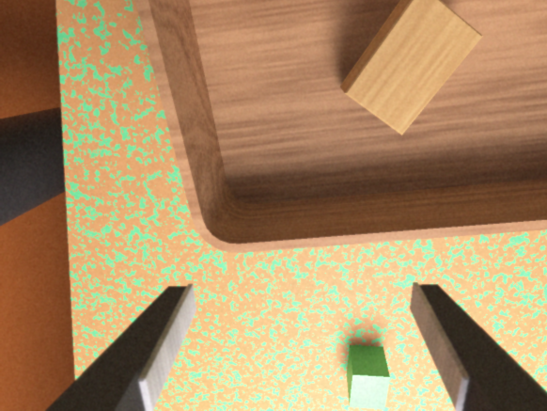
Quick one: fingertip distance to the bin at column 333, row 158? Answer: 117 millimetres
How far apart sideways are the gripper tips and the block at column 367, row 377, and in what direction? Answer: Right 49 millimetres
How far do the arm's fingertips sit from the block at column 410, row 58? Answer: 115 millimetres
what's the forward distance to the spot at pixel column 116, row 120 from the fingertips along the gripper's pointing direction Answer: 124 millimetres
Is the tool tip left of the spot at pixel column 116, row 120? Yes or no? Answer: No
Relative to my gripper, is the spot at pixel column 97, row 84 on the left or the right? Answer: Left
